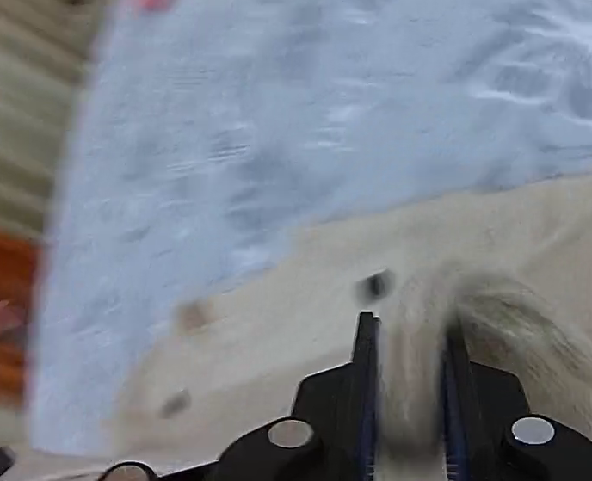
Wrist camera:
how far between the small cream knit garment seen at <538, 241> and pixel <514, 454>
~17.7 centimeters
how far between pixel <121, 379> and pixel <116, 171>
~34.1 centimeters
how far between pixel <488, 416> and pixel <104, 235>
~70.1 centimeters
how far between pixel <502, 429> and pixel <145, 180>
~63.2 centimeters
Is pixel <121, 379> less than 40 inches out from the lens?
yes
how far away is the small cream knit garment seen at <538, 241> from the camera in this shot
~22.8 centimeters
